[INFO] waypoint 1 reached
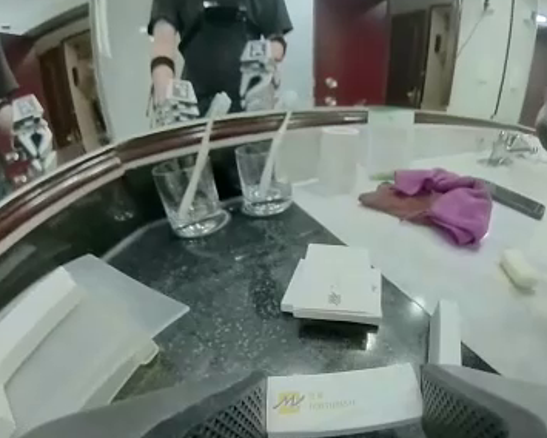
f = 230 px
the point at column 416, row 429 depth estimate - 87mm
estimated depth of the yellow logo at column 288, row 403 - 75mm
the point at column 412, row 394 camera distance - 68mm
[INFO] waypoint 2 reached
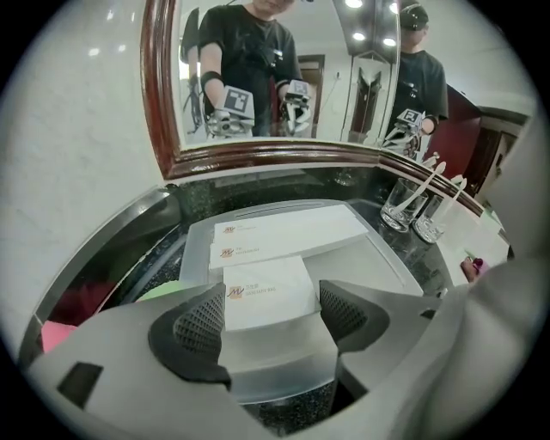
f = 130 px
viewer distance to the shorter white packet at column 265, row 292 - 96mm
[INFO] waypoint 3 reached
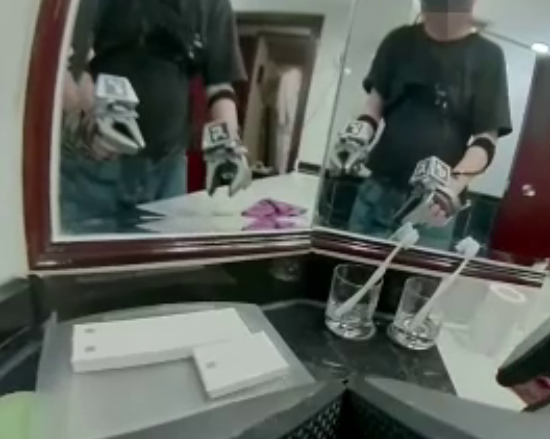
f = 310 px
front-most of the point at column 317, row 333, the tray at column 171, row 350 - the tray at column 171, row 350
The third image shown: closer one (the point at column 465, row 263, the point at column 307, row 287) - the point at column 465, row 263
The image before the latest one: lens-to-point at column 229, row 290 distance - 105mm
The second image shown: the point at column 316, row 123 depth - 154mm
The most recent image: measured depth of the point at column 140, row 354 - 299mm
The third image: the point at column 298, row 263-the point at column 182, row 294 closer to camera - the point at column 182, row 294
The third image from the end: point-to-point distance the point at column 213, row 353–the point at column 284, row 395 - 110mm
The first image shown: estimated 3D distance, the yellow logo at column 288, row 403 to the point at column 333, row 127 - 422mm
